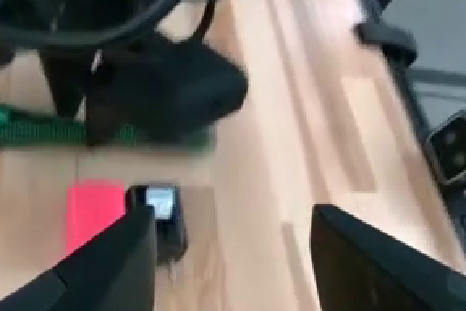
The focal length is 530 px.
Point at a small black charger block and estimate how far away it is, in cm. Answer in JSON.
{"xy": [175, 245], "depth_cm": 28.9}
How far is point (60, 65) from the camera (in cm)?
31.8
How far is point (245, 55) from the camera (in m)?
0.437
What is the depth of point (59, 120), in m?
0.337
